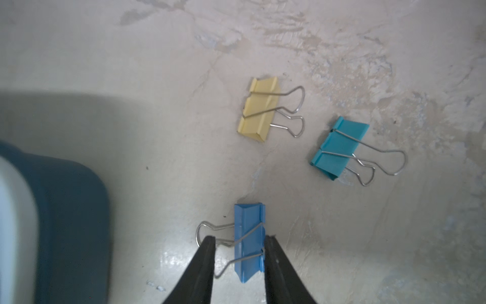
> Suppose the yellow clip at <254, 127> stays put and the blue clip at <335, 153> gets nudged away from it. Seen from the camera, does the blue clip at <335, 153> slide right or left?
right
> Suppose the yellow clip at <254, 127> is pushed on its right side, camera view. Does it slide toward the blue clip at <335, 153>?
no
